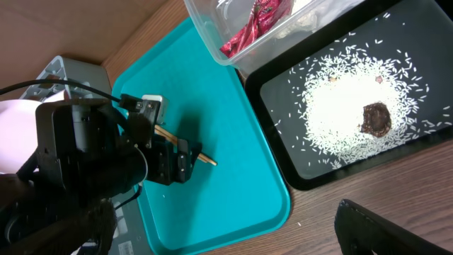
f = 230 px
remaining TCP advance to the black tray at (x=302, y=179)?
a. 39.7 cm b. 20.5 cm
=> b.
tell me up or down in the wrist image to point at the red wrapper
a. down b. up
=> b.
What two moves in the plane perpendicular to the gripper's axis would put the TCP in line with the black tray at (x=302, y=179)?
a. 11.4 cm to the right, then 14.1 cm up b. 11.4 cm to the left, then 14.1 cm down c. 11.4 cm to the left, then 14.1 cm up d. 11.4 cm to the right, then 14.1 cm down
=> d.
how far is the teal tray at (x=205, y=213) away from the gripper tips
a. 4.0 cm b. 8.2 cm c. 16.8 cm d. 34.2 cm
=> d.
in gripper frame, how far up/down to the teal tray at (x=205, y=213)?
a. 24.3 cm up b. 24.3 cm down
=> b.
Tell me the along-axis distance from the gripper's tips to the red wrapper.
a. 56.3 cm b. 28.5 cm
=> b.
